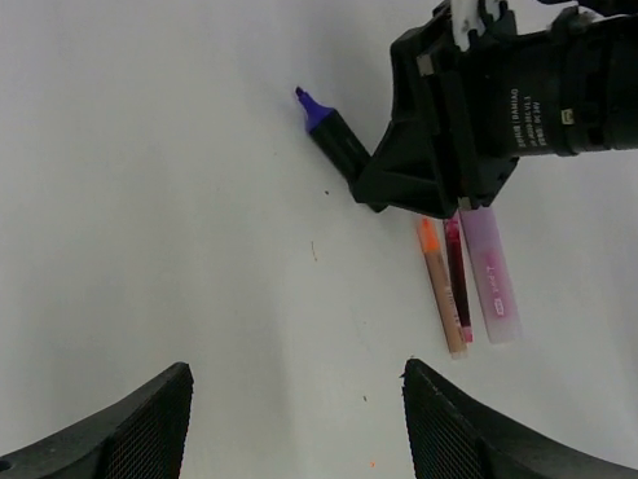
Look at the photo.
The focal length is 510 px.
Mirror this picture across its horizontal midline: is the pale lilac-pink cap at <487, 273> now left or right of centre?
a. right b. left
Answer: a. right
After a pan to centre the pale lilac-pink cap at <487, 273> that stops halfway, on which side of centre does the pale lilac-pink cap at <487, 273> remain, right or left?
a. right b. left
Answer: a. right
